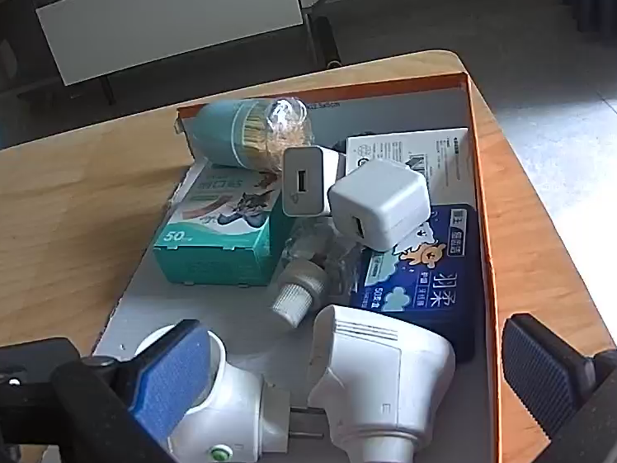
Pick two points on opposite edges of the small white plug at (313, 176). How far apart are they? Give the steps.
Physical span ≈ 3.8 cm
Edge pixels: (313, 146), (313, 215)
Span in the image = 215 - 146 = 69 px
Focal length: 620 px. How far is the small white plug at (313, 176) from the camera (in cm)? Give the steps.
Depth = focal length * physical span / span in the image = 620 * 3.8 / 69 = 34.1 cm
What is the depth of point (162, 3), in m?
1.246
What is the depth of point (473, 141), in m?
0.375
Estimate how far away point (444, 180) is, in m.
0.361
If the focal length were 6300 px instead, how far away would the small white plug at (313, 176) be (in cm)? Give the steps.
Depth = focal length * physical span / span in the image = 6300 * 3.8 / 69 = 347.0 cm
